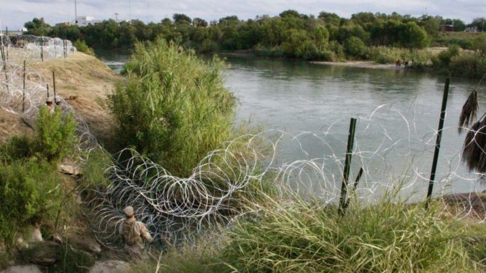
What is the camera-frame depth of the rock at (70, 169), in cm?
739.5
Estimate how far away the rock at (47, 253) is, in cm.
540.2
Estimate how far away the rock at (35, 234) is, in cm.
560.7
